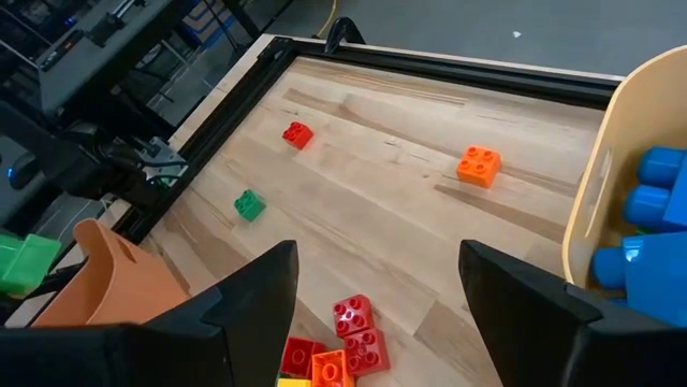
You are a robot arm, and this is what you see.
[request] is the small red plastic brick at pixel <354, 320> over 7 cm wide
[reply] no
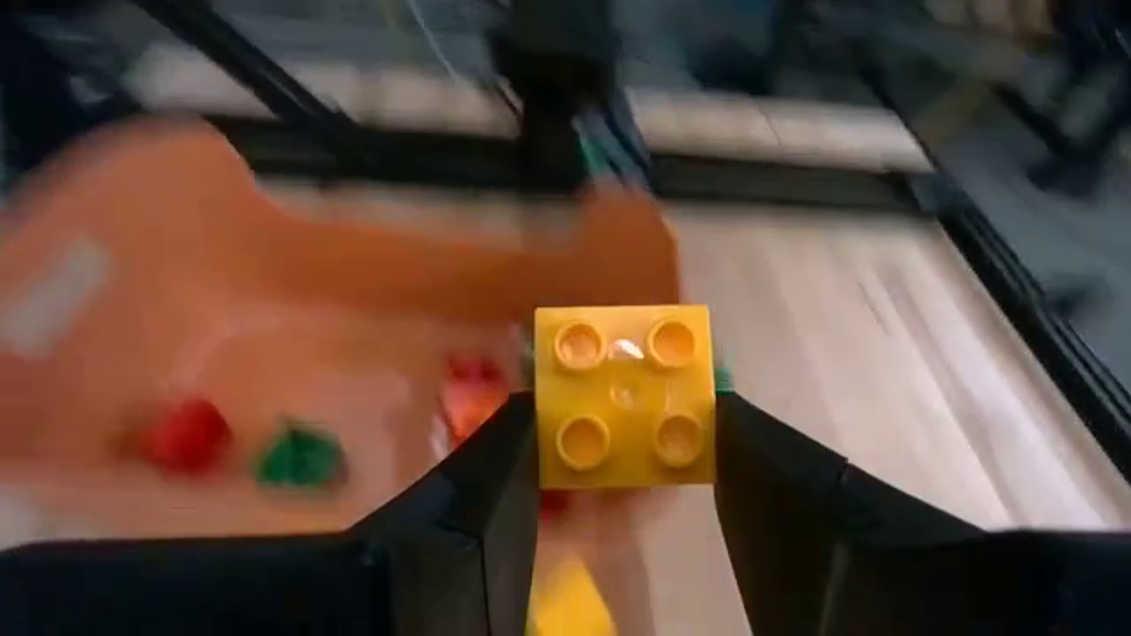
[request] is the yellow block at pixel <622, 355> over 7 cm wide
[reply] no
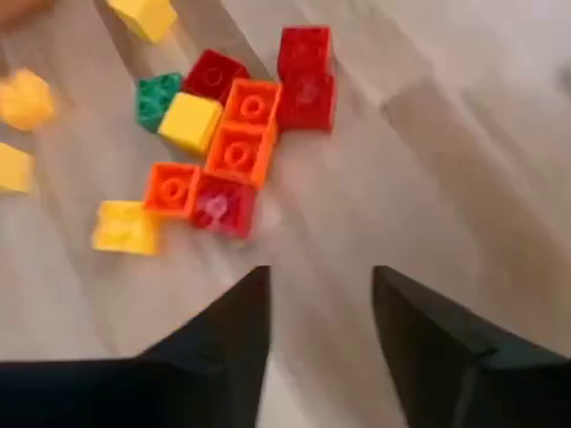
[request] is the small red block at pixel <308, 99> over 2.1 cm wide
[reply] yes
